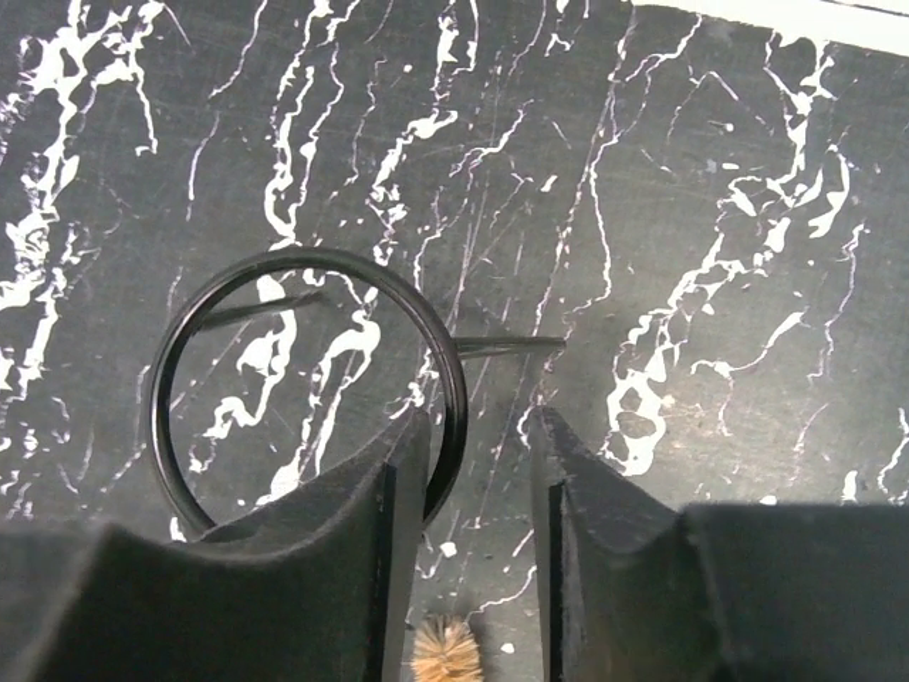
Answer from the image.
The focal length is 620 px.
**Question:** what sideways move puts the gripper in line with the brush?
**Answer:** left: 1.7 cm

